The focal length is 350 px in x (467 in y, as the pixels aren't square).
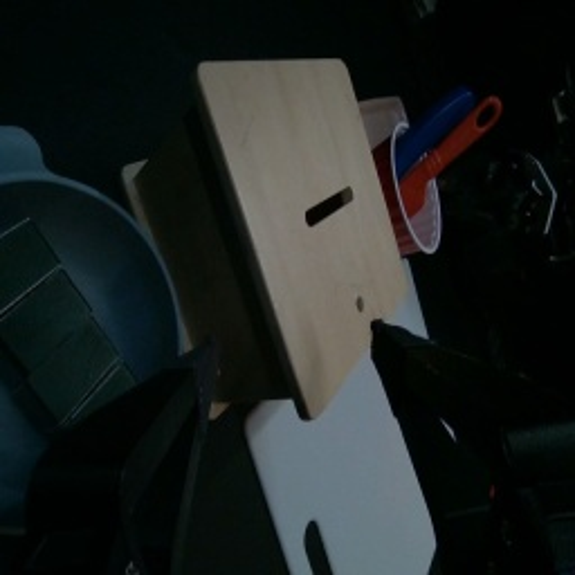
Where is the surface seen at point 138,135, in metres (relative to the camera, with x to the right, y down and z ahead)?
(-0.107, -0.082, 0.249)

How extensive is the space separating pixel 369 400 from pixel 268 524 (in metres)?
0.15

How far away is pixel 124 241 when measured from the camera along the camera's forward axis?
7.52 inches

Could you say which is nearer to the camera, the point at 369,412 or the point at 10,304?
the point at 10,304

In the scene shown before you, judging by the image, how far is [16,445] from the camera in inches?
6.73

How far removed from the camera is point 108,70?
241 millimetres

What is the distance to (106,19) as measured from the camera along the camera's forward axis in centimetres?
24.4

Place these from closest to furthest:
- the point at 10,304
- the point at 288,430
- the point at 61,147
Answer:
the point at 10,304
the point at 61,147
the point at 288,430

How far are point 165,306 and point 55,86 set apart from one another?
12.8 cm

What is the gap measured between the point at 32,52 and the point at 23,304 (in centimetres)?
12.9

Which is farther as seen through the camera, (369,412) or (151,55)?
(369,412)

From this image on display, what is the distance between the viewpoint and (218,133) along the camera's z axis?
16.4 cm

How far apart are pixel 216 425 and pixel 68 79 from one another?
0.647ft

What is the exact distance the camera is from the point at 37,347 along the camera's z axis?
0.16 m

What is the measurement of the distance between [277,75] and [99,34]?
13.7 centimetres

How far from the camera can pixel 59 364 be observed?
0.16 meters

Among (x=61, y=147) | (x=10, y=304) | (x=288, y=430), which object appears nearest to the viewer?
(x=10, y=304)

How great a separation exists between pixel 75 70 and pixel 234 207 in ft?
0.48

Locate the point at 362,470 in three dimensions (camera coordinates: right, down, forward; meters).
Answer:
(0.074, 0.136, 0.352)

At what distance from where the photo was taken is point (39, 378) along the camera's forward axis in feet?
0.52

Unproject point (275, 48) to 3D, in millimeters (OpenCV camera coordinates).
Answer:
(-14, -189, 364)

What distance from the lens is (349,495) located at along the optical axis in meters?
0.33
